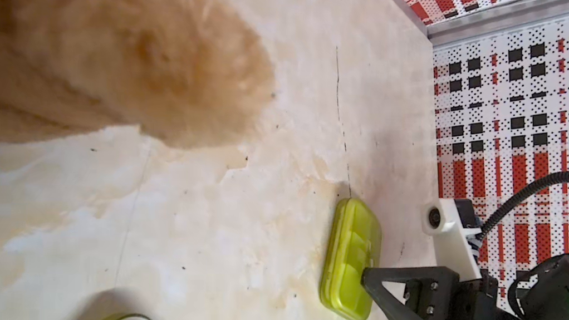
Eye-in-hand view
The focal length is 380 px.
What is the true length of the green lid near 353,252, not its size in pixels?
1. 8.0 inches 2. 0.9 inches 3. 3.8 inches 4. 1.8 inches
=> 3. 3.8 inches
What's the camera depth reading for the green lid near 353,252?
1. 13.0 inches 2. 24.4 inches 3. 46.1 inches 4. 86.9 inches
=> 1. 13.0 inches
